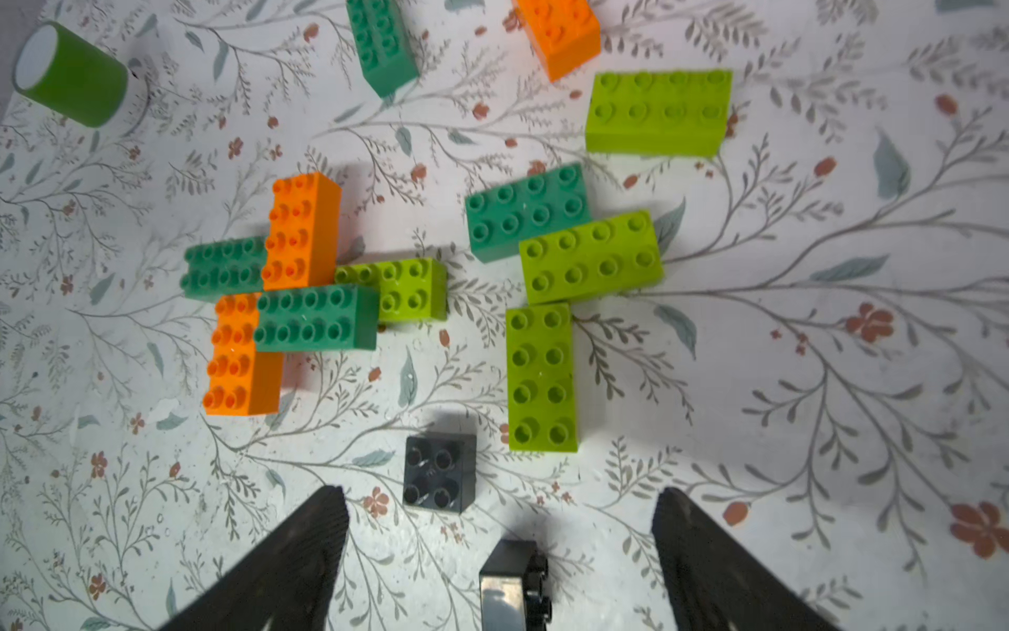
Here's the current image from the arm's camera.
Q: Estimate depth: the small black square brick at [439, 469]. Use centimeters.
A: 16.9 cm
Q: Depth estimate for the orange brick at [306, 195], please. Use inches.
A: 8.1 in
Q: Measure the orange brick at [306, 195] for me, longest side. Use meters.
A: 0.061 m
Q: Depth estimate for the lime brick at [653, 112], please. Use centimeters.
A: 17.2 cm
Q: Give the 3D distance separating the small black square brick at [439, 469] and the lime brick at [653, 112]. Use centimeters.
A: 19.2 cm
